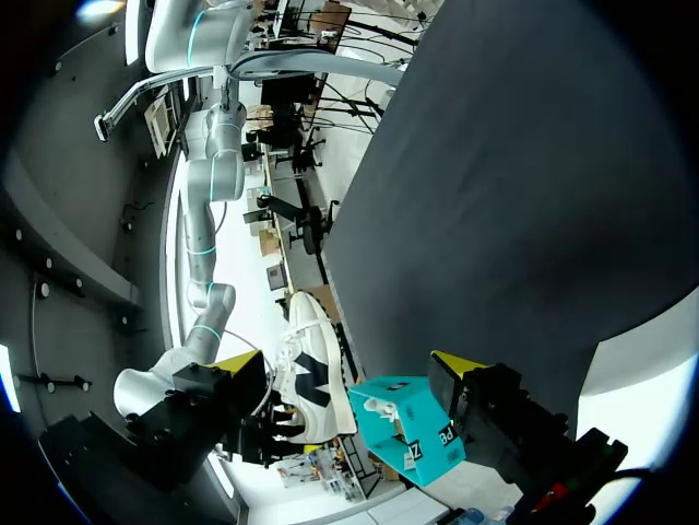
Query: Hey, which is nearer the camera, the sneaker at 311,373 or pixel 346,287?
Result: sneaker at 311,373
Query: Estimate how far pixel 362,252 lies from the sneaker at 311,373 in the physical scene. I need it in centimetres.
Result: 53.6
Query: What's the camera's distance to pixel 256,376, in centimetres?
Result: 9.2
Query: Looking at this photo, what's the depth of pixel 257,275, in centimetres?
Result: 338.1
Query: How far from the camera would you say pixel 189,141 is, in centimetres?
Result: 387.5
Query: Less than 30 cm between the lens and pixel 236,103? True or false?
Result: false
